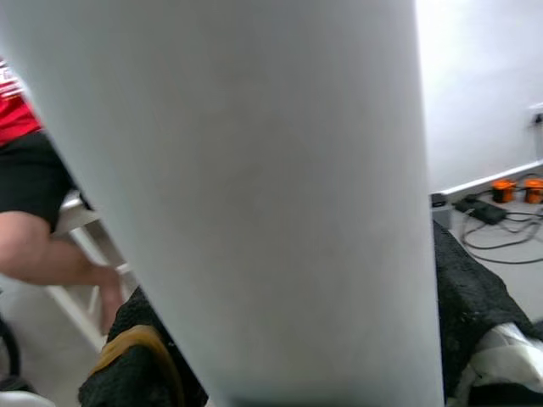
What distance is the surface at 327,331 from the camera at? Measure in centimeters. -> About 5.2 cm.
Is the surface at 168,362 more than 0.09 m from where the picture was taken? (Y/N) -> N.
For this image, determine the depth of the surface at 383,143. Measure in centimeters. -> 4.8 cm, roughly.
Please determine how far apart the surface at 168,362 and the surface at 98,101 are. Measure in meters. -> About 0.051 m apart.
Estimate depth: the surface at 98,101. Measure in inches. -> The surface at 98,101 sits about 2.4 in away.
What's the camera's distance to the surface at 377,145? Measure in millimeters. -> I'd estimate 47 mm.
